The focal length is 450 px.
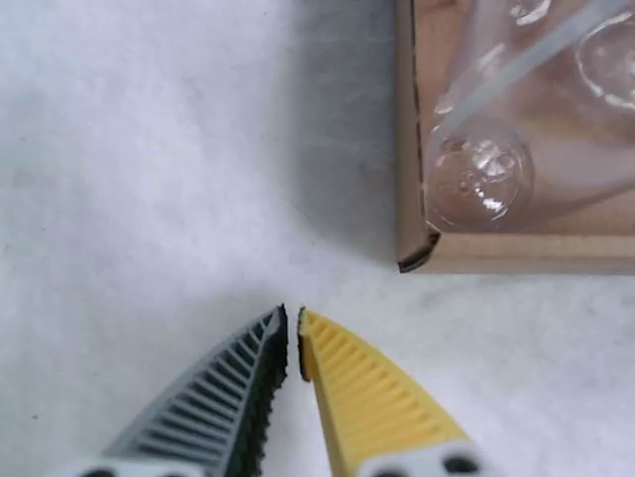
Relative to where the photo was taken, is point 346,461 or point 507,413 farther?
point 507,413

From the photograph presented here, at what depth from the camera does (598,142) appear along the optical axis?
157 mm

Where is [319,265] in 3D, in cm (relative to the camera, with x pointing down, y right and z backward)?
(0.9, 0.0, -15.4)

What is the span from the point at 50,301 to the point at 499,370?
0.508ft

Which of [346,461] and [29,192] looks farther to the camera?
[29,192]

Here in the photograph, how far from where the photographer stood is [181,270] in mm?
156

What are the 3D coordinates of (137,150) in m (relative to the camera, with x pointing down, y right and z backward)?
(-0.032, -0.066, -0.164)

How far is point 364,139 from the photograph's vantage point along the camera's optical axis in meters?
0.16

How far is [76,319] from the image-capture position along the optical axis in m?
0.15

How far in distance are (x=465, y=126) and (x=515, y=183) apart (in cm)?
2.6

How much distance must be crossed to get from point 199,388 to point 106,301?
7.0 centimetres

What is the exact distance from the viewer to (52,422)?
0.15m

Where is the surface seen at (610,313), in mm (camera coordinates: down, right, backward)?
(25, 97, -150)

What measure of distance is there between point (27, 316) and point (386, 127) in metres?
0.14

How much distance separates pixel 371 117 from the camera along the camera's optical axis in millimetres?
161

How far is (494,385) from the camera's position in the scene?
14.9cm

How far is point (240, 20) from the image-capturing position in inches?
6.63

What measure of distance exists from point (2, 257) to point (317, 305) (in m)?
0.11

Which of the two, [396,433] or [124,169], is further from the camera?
[124,169]

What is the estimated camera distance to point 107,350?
0.15 m
